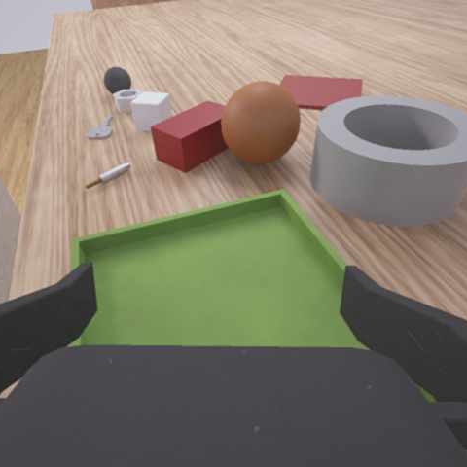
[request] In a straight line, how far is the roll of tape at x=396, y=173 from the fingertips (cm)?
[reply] Close to 13.9 cm.
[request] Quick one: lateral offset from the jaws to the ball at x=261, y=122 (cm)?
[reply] Something like 3.1 cm to the right.
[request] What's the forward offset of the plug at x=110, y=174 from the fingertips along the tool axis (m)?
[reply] 0.157 m from the fingertips.
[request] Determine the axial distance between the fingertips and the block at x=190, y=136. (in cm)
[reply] Estimated 15.9 cm.
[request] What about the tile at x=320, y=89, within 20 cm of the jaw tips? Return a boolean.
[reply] false
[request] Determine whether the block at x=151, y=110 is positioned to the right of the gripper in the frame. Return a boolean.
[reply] false
